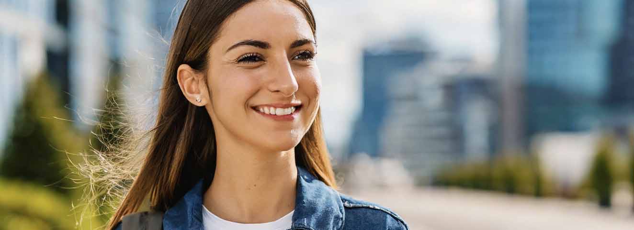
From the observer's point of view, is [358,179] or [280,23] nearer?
[280,23]

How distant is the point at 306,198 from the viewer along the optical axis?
6.20ft

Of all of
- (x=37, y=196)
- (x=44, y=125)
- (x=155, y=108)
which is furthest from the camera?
(x=44, y=125)

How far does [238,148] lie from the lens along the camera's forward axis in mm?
1941

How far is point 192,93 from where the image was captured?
194cm

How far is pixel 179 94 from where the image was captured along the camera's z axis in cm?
204

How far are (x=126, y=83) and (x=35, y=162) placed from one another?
575cm

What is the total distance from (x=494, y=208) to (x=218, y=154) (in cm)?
2146

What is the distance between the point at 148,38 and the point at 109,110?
33 cm

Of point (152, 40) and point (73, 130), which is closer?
point (152, 40)

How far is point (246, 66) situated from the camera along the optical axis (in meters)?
1.80

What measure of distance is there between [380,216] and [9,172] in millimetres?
7235

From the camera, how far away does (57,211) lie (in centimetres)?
617

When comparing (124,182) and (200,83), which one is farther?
(124,182)

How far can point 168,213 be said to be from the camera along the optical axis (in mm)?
1964

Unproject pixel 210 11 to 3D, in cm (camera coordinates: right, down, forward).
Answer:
(-26, -26, 184)

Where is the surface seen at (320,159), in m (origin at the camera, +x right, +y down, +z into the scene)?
(0.01, 0.12, 2.08)

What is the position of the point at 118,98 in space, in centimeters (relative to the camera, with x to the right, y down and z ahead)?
(-64, -5, 242)

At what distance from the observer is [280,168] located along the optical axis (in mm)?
1941

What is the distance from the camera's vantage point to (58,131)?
8.34m

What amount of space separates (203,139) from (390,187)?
43.3 m

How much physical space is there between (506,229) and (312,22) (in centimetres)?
1398

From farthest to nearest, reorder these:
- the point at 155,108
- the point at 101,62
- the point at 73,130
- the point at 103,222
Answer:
the point at 101,62 → the point at 73,130 → the point at 103,222 → the point at 155,108
